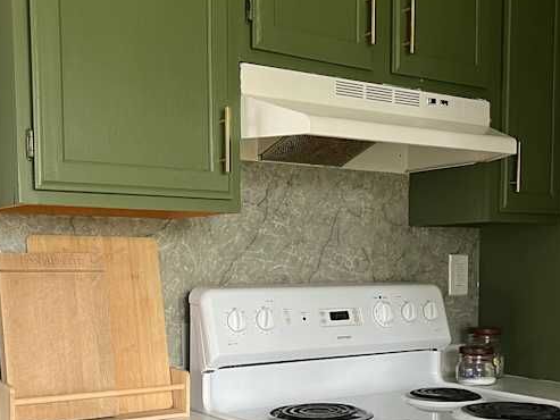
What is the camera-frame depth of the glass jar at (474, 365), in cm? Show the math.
Edge pixels: (456, 365), (497, 365)
Real size across the line of sight ≈ 12.1 cm
Apparent size = 497 - 456 = 41 px
Focal length ≈ 870 px
Distance from the camera = focal length × real size / apparent size = 870 × 12.1 / 41 = 256.8 cm
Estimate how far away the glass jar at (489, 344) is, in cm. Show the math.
Edge pixels: (471, 328), (503, 374)
Real size across the line of sight ≈ 17.3 cm
Apparent size = √((503 - 471)² + (374 - 328)²) = 56 px
Distance from the camera = focal length × real size / apparent size = 870 × 17.3 / 56 = 268.8 cm
